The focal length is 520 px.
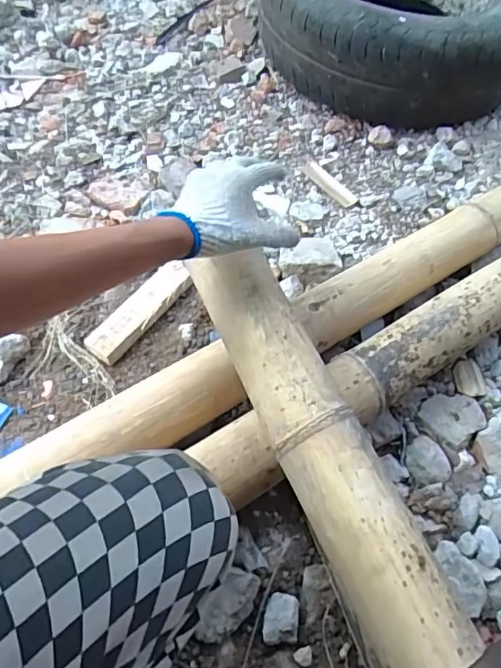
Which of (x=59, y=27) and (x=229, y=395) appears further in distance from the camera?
(x=59, y=27)

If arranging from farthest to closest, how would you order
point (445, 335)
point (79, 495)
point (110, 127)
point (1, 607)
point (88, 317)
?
1. point (110, 127)
2. point (88, 317)
3. point (445, 335)
4. point (79, 495)
5. point (1, 607)

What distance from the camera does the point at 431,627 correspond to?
0.457m

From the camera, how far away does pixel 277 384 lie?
0.547 meters

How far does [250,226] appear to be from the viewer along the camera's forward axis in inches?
21.11

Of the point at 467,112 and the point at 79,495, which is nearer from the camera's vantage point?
the point at 79,495

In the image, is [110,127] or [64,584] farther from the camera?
[110,127]

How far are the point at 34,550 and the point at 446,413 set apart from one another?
0.586m

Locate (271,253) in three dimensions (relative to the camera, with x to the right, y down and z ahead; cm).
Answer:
(3.6, -13.4, 86.3)

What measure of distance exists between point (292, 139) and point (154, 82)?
329 mm

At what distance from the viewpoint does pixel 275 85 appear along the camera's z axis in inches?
44.21

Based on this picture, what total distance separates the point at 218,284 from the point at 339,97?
2.169ft

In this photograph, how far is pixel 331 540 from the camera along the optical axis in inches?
19.83

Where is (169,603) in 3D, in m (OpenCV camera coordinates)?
(-0.054, 0.180, 0.369)

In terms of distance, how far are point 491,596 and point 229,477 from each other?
374 mm

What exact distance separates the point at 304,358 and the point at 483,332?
0.317 m

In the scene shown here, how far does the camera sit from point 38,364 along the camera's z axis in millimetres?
784

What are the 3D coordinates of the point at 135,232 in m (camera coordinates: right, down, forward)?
(-0.104, -0.093, 0.478)

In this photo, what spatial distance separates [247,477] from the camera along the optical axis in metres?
0.594

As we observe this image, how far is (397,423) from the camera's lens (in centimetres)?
74.1

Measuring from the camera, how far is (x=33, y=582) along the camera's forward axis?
338 millimetres

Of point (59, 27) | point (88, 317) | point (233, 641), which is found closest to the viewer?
point (233, 641)

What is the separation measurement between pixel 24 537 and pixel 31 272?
18.7 cm
